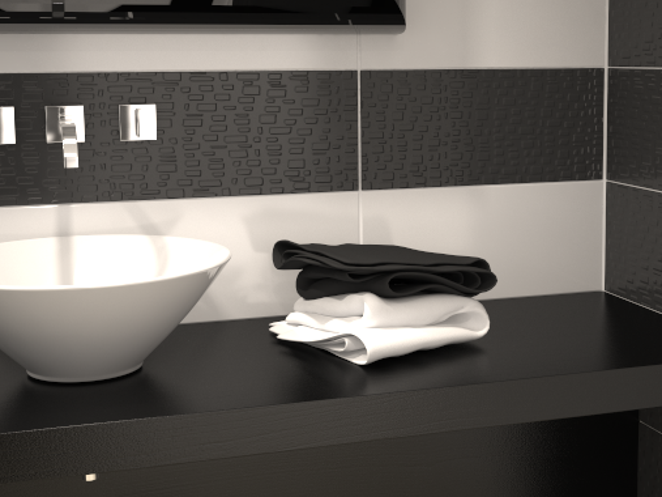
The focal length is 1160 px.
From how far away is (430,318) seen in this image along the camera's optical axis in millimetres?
2331

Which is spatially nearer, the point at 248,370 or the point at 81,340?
the point at 81,340

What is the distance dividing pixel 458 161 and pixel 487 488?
761mm

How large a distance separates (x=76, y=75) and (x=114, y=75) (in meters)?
0.08

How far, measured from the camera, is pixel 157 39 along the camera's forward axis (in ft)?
8.21

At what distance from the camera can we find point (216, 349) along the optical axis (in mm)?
2382

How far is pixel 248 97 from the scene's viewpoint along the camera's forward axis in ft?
8.44

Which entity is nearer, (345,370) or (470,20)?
(345,370)

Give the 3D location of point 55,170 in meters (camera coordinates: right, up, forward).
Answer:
(-0.58, 0.17, 2.49)

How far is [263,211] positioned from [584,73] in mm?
857

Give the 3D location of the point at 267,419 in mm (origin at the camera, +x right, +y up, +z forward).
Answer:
(-108, -289, 2003)

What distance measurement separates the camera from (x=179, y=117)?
2.54 metres

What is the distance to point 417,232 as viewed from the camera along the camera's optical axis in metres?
2.73

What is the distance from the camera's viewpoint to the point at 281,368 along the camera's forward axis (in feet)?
7.33

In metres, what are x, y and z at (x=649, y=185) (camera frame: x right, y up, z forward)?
(0.74, 0.15, 2.63)

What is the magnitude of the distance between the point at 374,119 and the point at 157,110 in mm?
492

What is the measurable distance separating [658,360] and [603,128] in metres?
0.79

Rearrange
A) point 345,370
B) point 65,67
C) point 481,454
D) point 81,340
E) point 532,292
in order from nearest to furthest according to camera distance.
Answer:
point 81,340
point 345,370
point 65,67
point 481,454
point 532,292

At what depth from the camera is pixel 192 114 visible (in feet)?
8.36

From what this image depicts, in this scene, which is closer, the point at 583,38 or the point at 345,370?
the point at 345,370

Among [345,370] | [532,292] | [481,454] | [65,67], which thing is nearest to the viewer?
[345,370]

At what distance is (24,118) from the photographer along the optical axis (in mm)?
2459

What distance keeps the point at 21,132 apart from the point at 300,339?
2.40 feet
